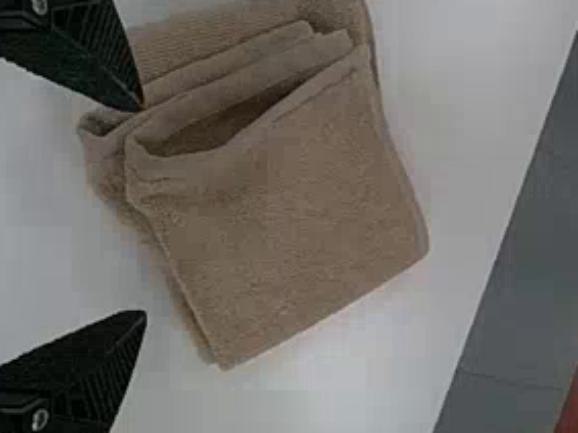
**Which is nearer to the camera, would you say: the surface at column 76, row 121 or the surface at column 407, row 305?**
The surface at column 76, row 121

**Give the depth of the towel located at column 284, row 219 relative to the camera. Report lengths in millimeters.**
278mm

